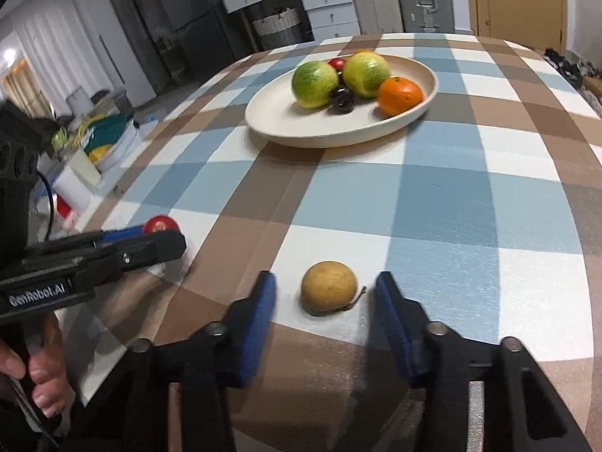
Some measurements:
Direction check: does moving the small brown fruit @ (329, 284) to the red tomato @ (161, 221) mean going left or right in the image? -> left
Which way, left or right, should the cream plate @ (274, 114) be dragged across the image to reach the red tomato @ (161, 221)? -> left
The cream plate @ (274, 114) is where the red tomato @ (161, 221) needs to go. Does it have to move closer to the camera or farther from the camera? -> farther
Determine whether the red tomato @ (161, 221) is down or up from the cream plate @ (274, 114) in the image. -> down
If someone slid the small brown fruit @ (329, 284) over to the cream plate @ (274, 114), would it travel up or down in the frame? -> up
